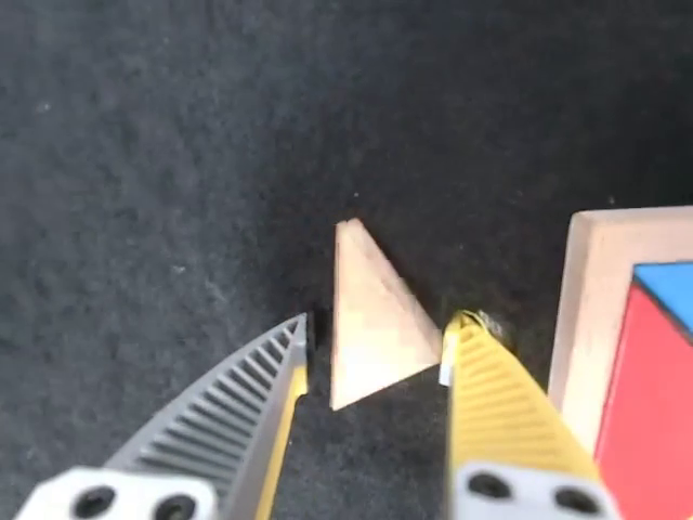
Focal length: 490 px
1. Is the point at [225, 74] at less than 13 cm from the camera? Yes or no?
Yes.
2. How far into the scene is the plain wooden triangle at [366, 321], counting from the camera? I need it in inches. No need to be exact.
About 4 in.
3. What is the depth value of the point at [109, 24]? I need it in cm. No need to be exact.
The depth is 9 cm.
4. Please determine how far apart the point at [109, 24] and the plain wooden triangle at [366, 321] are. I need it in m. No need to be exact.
That's roughly 0.08 m.
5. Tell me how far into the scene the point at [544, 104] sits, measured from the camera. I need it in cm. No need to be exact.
9 cm, roughly.
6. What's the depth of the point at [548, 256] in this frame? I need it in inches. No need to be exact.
The depth is 4 in.
